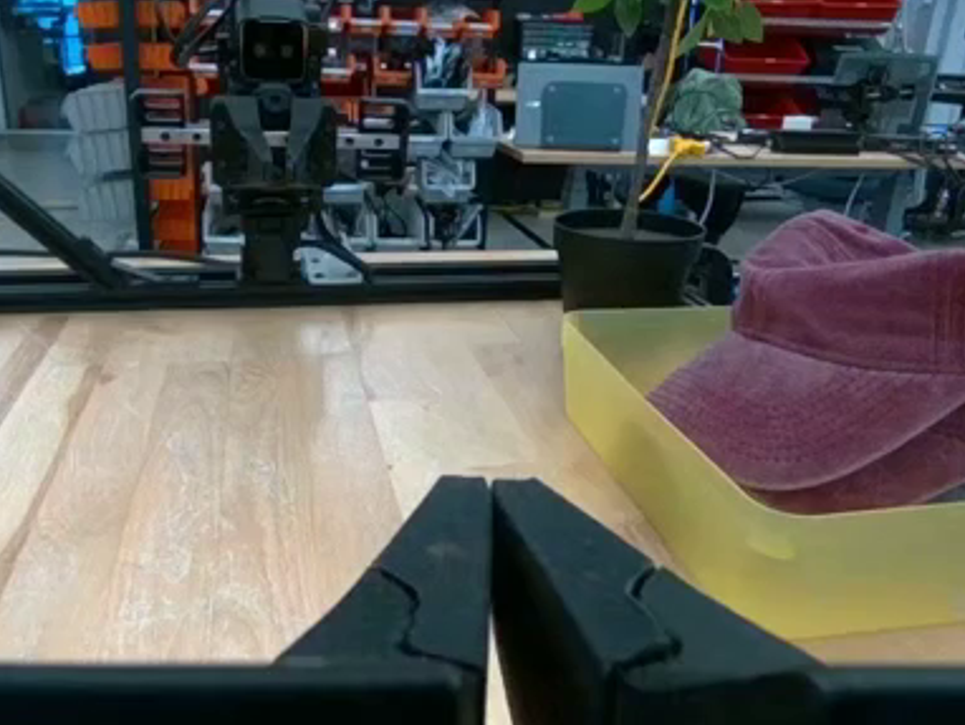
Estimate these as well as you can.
Question: Assuming x increases rightward, does the stitched brim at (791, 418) have a larger x-coordinate than the image's centre pixel?
a. no b. yes
Answer: b

Question: If a hand at the photo's centre reaches for the hat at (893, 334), does it go right or left?
a. left b. right
Answer: b

